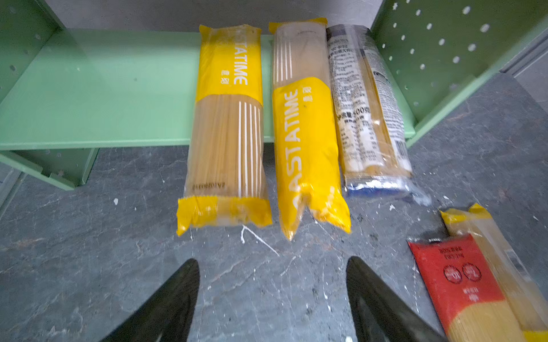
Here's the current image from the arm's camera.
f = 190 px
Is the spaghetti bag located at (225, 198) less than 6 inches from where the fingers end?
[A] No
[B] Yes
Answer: B
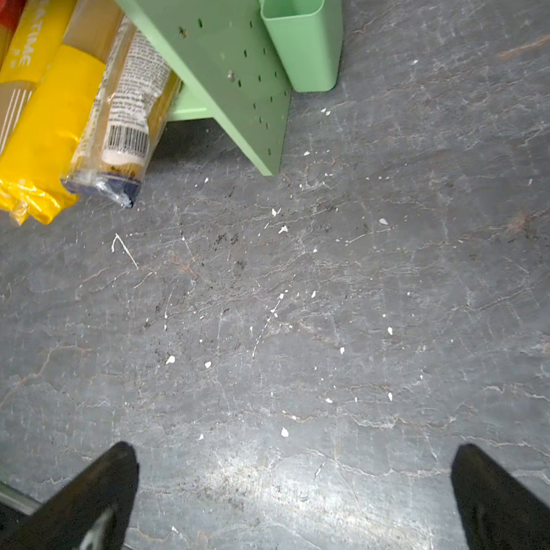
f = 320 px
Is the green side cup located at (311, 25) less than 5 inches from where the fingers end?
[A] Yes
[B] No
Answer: B
